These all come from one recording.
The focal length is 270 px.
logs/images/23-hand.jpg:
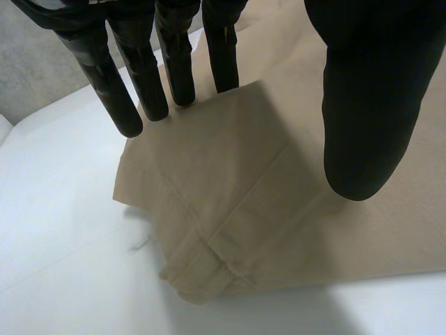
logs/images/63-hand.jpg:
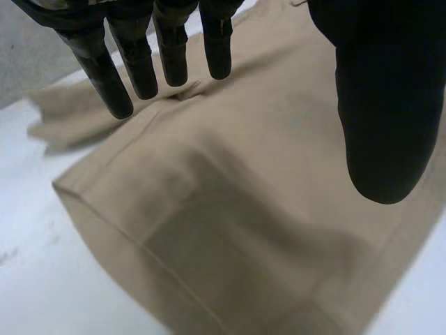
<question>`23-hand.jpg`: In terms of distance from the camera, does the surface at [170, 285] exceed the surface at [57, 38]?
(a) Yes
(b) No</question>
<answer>(b)</answer>
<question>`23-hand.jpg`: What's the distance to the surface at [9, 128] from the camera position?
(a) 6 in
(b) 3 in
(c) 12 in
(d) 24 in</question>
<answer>(d)</answer>
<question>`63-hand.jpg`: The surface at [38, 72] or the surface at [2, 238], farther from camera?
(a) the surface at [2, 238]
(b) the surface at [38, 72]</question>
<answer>(b)</answer>
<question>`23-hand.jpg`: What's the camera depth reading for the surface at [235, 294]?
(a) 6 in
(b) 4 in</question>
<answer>(a)</answer>
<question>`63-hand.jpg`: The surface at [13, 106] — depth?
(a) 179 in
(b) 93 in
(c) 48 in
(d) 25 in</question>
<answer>(d)</answer>
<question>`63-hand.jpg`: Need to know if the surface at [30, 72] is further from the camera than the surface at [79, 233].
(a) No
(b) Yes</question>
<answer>(b)</answer>
